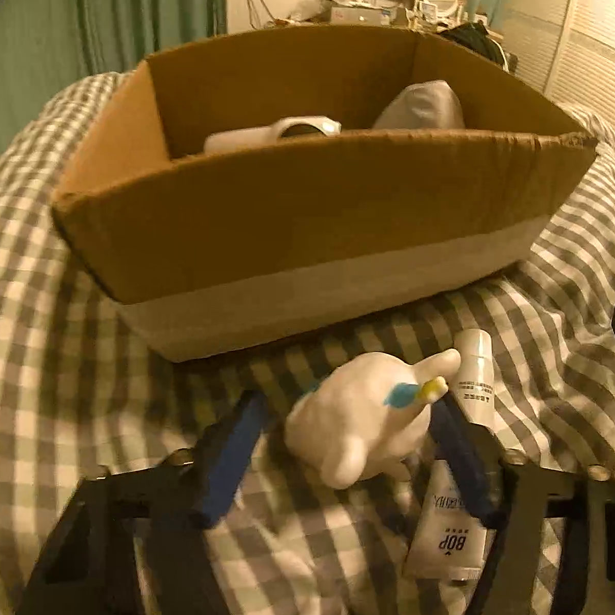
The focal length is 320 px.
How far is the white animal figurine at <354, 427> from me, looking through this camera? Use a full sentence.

Relative to the camera, the white animal figurine at <354, 427> sits at a depth of 8.7 centimetres.

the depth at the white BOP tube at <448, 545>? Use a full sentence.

The distance between the lens and the white BOP tube at <448, 545> is 9.8 centimetres.

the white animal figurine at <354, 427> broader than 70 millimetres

No

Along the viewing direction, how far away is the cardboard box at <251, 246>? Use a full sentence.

In camera coordinates, the cardboard box at <251, 246> has a depth of 8.2 centimetres.

